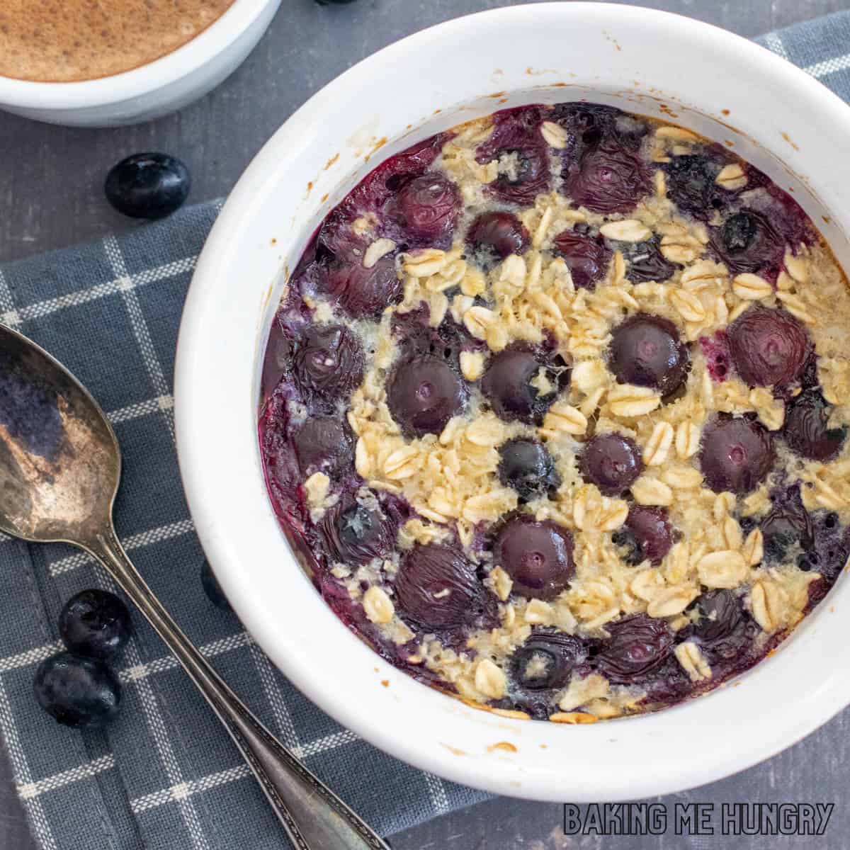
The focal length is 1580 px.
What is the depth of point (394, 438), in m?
0.25
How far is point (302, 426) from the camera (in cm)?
24.8
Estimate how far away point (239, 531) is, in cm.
24.0
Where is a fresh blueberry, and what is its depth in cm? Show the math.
Location: (77, 690)
Edge pixels: (35, 672), (118, 707)
Span in pixels = √((118 − 35)² + (707 − 672)²) = 90 px
Actual span ≈ 1.5 cm
Depth = focal length × actual span / span in pixels = 1580 × 1.5 / 90 = 26.3 cm
